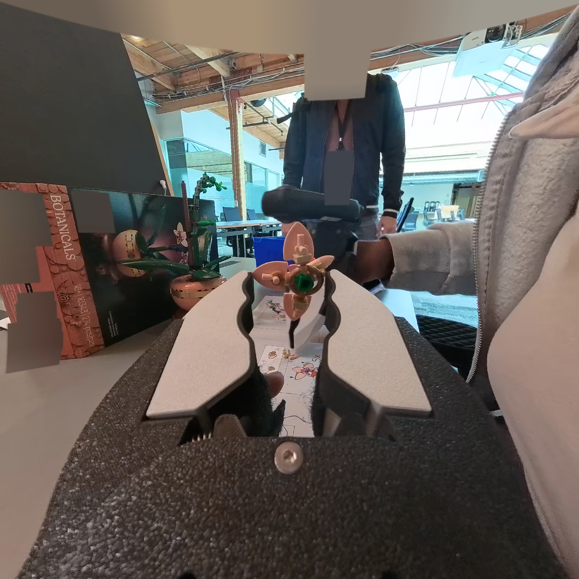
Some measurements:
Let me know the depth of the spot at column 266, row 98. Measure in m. Approx. 4.360 metres.
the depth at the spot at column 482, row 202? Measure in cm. Approx. 22.9 centimetres.
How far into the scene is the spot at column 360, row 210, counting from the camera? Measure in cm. Approx. 28.8 centimetres.
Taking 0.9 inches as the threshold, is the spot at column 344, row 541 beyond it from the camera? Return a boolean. True
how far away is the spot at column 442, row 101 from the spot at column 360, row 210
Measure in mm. Approx. 5980 millimetres.
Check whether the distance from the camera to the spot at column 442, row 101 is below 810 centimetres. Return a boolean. True
